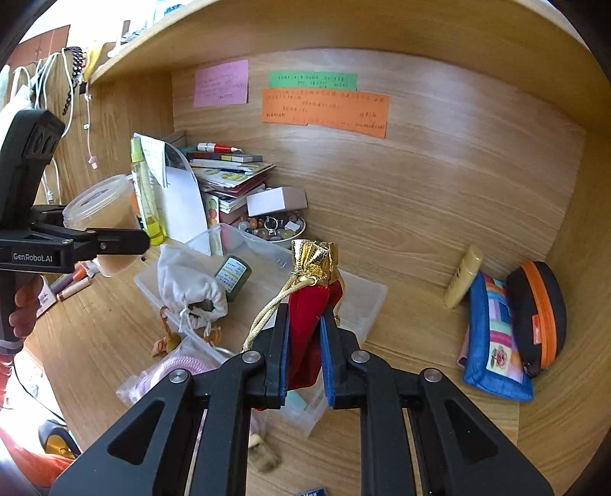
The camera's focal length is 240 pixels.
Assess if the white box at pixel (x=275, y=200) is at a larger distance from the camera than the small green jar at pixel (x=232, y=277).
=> yep
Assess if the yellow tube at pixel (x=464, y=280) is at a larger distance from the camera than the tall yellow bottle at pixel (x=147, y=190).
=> nope
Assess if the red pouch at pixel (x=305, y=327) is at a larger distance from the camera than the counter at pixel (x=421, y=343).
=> nope
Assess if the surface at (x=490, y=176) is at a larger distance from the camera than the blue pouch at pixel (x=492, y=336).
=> yep
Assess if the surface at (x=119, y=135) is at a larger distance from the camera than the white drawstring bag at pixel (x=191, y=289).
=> yep
